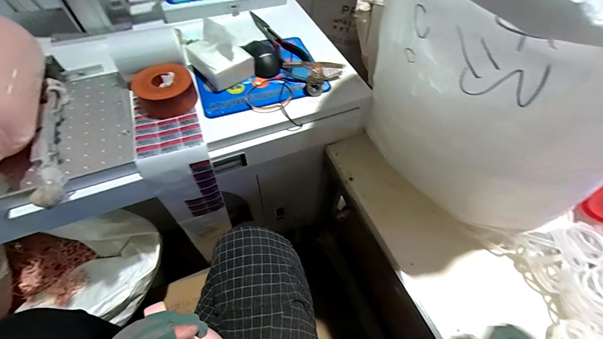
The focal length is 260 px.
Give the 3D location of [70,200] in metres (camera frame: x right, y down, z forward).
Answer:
(-0.373, 0.050, 0.423)

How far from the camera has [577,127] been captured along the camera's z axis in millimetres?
250

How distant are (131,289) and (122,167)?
12.58 inches

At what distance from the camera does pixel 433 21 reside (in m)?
0.28

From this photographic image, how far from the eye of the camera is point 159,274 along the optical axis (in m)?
1.07

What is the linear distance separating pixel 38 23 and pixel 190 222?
0.57 meters

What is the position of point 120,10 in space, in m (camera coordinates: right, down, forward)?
(-0.473, -0.416, 0.685)

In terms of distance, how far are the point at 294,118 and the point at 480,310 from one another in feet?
1.51

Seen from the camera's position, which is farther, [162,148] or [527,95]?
[162,148]

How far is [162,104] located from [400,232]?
1.719ft

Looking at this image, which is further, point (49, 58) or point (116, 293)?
point (116, 293)

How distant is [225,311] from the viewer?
0.40 meters

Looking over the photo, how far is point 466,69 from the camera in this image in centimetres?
27.2

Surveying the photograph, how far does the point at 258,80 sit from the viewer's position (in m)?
0.56

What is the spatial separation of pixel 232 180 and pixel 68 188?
264 millimetres

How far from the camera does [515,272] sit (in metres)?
0.47

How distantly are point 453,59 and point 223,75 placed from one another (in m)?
0.40

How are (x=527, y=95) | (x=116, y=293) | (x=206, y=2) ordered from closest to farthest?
(x=527, y=95) < (x=116, y=293) < (x=206, y=2)

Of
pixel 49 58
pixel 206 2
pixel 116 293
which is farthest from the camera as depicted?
pixel 206 2

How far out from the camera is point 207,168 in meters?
0.48

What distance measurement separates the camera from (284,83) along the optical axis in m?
0.55

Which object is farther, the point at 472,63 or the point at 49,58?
the point at 49,58

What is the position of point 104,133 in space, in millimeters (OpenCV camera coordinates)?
(-353, -66, 471)
